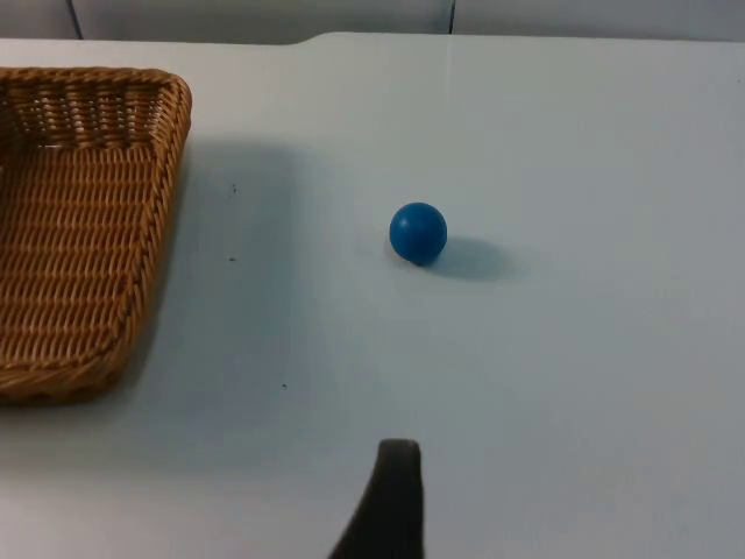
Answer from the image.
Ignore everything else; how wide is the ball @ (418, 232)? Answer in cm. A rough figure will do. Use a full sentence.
The physical width of the ball @ (418, 232) comes out to 4 centimetres.
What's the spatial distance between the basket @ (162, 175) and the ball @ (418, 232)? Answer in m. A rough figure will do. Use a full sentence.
The basket @ (162, 175) and the ball @ (418, 232) sit about 0.19 metres from each other.
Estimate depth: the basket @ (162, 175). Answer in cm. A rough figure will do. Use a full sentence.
From where the picture was taken, the basket @ (162, 175) is about 52 centimetres away.
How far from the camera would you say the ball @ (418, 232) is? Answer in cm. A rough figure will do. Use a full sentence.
The depth of the ball @ (418, 232) is 50 centimetres.
